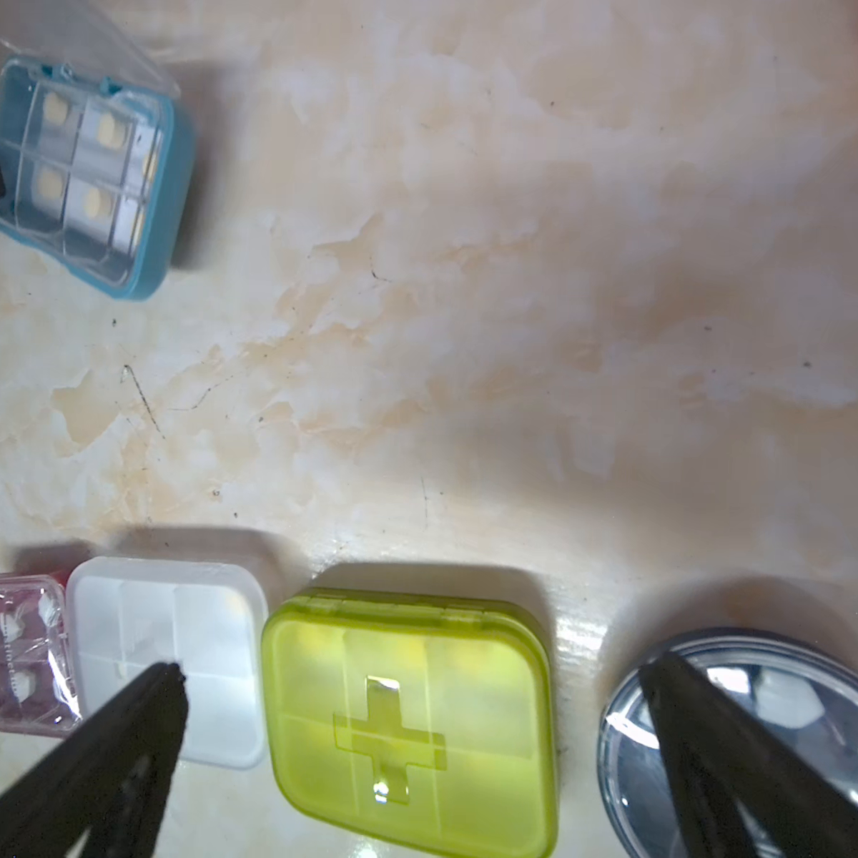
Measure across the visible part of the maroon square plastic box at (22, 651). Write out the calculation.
Real size ≈ 7.3 cm
Edges: (17, 573), (29, 734)
Size in the image = sqrt((29 - 17)^2 + (734 - 573)^2) = 161 px
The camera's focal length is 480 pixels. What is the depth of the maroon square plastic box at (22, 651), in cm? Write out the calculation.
Distance from the camera = focal length * real size / size in the image = 480 * 7.3 / 161 = 21.8 cm
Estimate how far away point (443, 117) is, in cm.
15.8
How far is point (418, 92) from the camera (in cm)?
16.1
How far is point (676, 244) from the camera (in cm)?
13.7
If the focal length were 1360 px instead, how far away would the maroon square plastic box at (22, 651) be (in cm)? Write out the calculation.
Distance from the camera = focal length * real size / size in the image = 1360 * 7.3 / 161 = 61.7 cm
